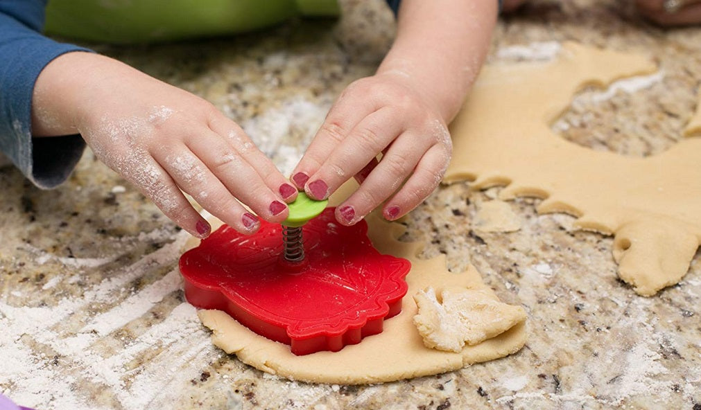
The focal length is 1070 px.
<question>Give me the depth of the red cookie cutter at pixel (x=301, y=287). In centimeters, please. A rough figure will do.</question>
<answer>44 cm</answer>
